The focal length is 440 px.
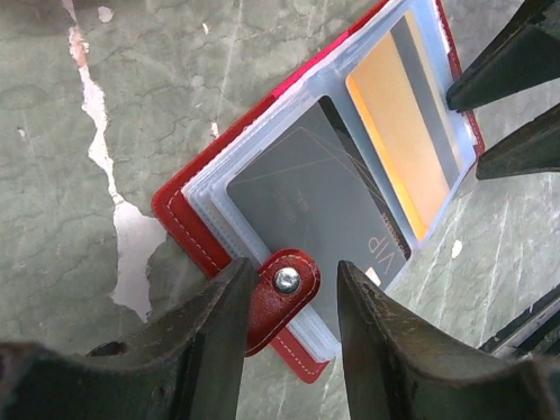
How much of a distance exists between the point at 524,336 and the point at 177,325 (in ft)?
1.055

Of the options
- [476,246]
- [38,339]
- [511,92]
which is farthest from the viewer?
[476,246]

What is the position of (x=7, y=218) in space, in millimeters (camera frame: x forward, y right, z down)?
(116, -71, 2)

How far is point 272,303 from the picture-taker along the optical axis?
15.1 centimetres

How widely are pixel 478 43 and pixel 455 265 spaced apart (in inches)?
4.78

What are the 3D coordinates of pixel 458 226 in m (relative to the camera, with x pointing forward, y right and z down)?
(0.239, 0.099, 0.009)

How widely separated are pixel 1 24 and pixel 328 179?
0.108m

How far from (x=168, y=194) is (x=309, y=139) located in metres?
0.053

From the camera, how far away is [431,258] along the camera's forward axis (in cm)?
22.8

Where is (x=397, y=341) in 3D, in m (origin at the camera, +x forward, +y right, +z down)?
(0.079, 0.021, 0.024)

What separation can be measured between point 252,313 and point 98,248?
0.053m

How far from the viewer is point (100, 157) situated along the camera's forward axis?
12.8 cm

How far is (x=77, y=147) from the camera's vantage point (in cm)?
12.4

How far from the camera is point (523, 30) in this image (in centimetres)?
17.3

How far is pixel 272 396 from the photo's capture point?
17.6 centimetres

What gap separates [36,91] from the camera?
0.117 metres

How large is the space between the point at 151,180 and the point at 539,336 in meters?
0.335

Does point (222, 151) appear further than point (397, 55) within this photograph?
No

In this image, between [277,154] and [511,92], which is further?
[511,92]

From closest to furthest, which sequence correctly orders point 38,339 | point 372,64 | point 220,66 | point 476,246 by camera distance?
point 38,339, point 220,66, point 372,64, point 476,246

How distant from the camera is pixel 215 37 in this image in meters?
0.144

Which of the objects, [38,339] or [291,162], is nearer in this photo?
[38,339]

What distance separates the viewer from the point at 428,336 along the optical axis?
0.269 ft
